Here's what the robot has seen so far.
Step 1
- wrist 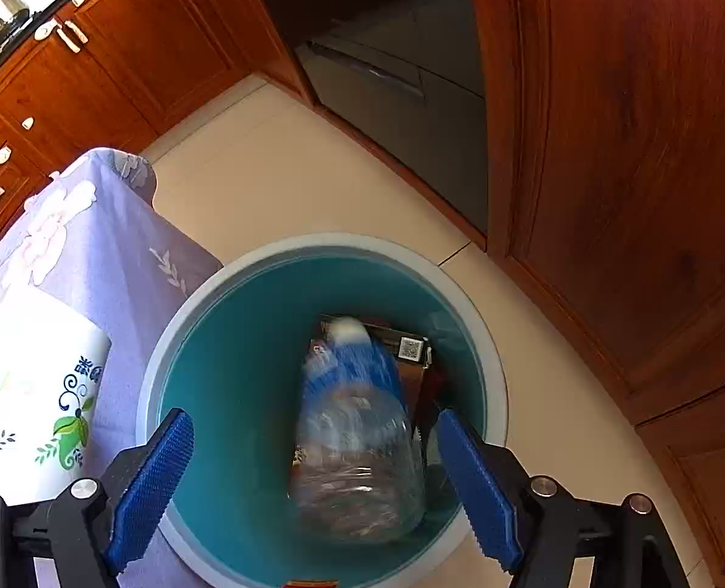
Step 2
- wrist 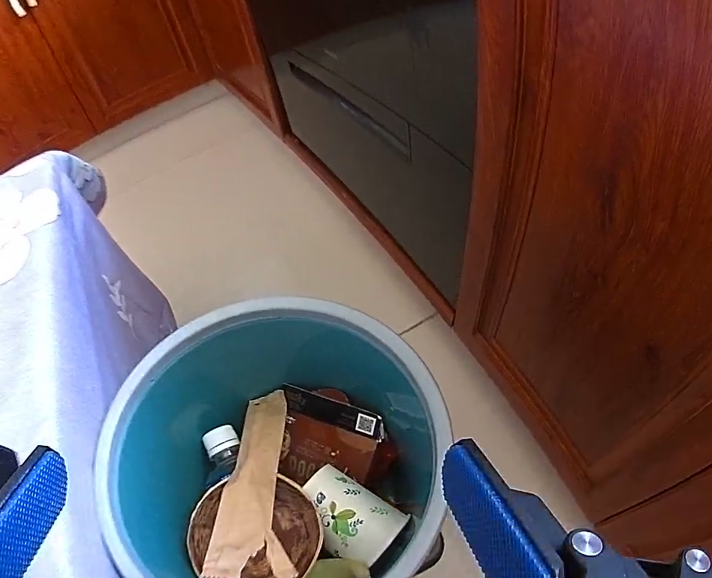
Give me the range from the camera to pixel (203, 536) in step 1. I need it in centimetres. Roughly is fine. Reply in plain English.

In camera coordinates, pixel (203, 536) in step 1 has a depth of 18 cm.

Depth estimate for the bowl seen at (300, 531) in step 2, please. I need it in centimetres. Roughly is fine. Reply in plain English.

The distance from the camera to the bowl seen at (300, 531) in step 2 is 28 cm.

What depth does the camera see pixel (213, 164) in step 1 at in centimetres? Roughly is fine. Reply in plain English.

Along the camera's viewing axis, pixel (213, 164) in step 1 is 105 cm out.

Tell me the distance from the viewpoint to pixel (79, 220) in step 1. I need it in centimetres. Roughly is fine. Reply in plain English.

The estimated depth of pixel (79, 220) in step 1 from the camera is 27 cm.

